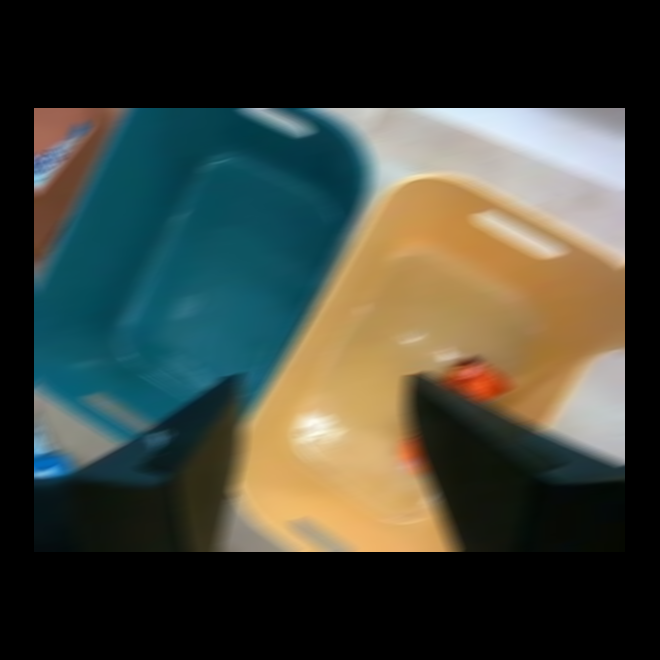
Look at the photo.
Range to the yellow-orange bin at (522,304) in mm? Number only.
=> 266
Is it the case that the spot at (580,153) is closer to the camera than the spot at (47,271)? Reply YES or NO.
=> NO.
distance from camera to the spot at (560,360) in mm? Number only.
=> 239
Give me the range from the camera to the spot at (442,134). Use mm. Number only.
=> 285
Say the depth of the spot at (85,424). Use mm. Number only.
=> 290
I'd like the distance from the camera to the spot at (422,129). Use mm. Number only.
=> 286
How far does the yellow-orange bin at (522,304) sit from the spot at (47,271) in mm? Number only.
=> 289
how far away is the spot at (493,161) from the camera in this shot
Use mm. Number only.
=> 282
